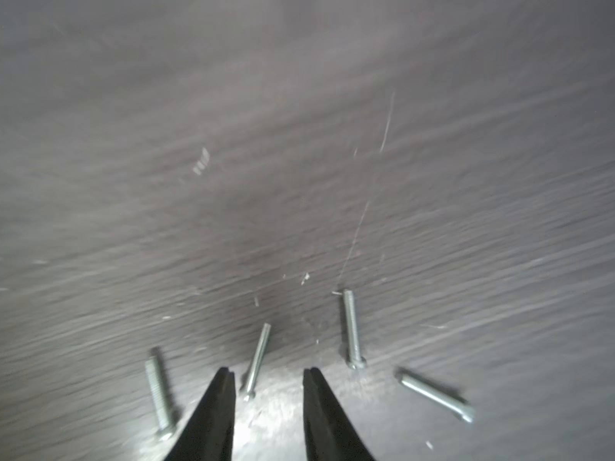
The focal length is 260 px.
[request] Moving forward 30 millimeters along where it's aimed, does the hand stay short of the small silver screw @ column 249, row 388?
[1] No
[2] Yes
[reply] [1]
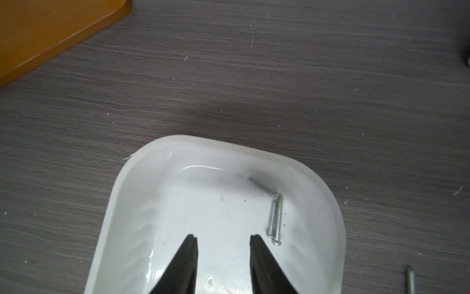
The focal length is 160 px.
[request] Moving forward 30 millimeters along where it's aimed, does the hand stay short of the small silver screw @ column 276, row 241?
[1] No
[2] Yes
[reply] [2]
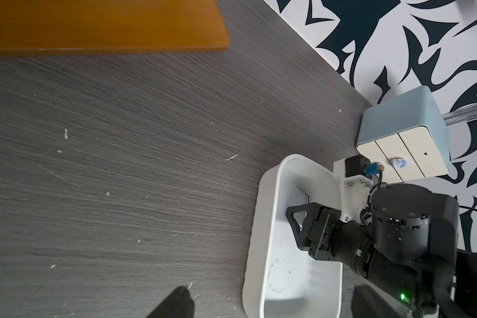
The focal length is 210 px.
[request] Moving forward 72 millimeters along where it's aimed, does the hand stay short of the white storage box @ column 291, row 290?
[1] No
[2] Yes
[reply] [2]
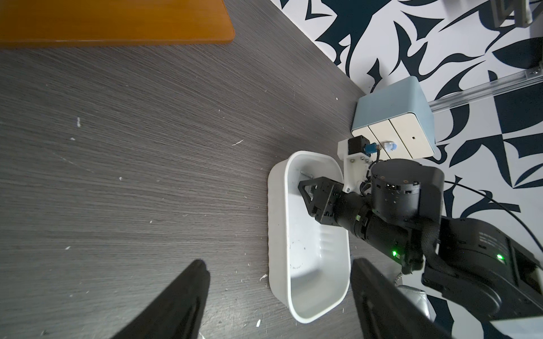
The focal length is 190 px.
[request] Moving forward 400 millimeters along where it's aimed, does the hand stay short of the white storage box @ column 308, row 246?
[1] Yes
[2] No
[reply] [2]
